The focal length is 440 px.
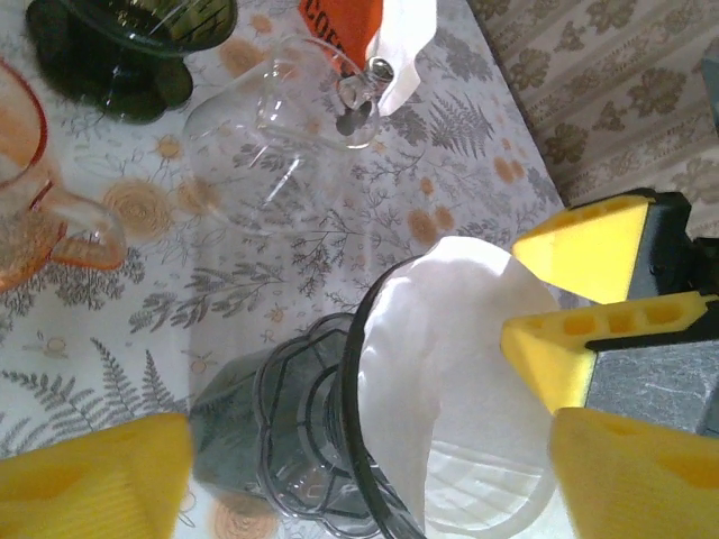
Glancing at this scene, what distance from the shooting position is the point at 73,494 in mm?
60

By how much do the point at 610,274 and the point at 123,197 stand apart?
0.912 feet

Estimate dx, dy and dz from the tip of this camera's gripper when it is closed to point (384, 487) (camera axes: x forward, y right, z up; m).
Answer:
(0.020, 0.004, -0.023)

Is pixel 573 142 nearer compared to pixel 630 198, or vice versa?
pixel 630 198

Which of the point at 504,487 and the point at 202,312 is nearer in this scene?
the point at 504,487

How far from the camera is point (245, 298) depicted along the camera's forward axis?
11.66 inches

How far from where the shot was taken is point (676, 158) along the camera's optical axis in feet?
1.99

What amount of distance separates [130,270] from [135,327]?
0.04 metres

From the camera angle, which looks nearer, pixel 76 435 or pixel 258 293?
pixel 76 435

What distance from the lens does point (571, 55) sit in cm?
67.6

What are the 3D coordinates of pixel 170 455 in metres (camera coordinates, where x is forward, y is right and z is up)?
(0.085, -0.038, -0.036)

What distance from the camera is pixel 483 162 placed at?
560 mm

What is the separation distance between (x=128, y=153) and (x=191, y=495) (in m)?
0.21

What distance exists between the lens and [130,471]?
7.2 cm

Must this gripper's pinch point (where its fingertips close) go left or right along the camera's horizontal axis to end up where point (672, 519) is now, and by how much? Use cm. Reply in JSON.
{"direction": "right", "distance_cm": 4.0}

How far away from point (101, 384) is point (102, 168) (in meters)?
0.13

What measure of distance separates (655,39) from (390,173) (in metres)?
0.46

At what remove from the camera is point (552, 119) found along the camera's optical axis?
2.353 feet

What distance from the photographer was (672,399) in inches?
4.91

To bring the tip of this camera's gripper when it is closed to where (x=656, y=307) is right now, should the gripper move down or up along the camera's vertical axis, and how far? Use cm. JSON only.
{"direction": "up", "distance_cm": 2.3}

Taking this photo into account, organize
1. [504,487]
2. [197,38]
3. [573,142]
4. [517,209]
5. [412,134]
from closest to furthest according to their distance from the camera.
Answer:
[504,487] → [197,38] → [412,134] → [517,209] → [573,142]

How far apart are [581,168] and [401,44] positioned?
17.87 inches

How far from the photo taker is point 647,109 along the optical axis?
618 mm

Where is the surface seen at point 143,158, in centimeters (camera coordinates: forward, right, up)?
(28.4, -14.4, 7.3)

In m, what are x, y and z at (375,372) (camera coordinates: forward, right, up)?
(0.125, 0.004, -0.029)

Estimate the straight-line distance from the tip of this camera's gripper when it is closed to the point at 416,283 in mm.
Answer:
56

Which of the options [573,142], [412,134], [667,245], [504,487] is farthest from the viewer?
[573,142]
